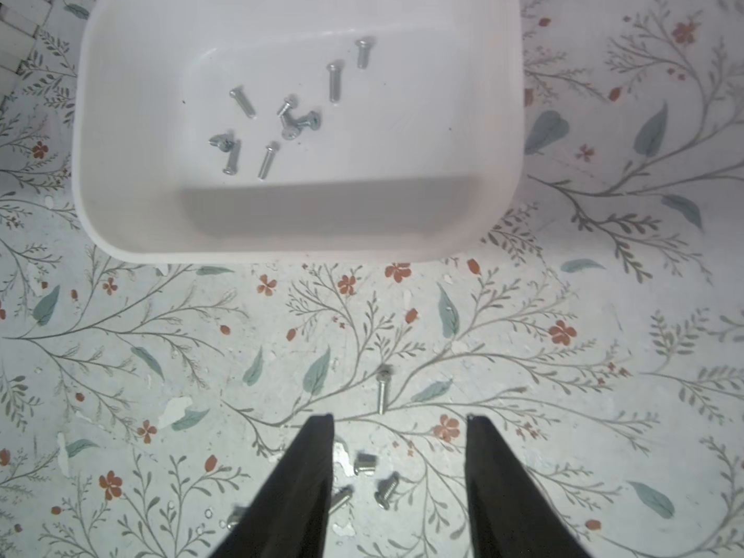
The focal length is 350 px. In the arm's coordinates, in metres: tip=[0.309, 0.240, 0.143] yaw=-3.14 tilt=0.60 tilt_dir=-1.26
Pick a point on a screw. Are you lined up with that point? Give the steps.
Screw: pixel (389, 485)
Going straight down, the gripper lands at: (440, 346)
Error right in the picture: about -0.031 m
Error up in the picture: about -0.080 m
Picture right, in the arm's axes = (cos(yaw), sin(yaw)) = (cos(-3.14), sin(-3.14)) = (-1.000, -0.002)
Picture up, in the arm's axes = (-sin(yaw), cos(yaw)) = (0.002, -1.000)
Move = error right * picture right + error up * picture up = -0.031 * (-1.000, -0.002) + (-0.080) * (0.002, -1.000) = (0.031, 0.080) m
Goal = tip + move = (0.309, 0.240) + (0.031, 0.080) = (0.340, 0.320) m
Distance to move = sqrt(0.031^2 + 0.080^2) = 0.086 m
Lined up (within 0.02 m)? 0.086 >= 0.02, so no
